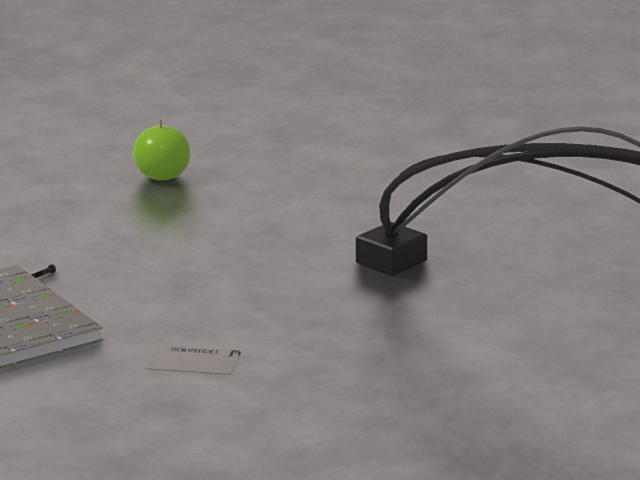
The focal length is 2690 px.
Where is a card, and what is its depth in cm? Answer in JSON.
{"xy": [193, 359], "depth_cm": 266.1}
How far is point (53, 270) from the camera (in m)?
2.857
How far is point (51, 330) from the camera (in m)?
2.695
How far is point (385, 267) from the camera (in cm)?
284.6
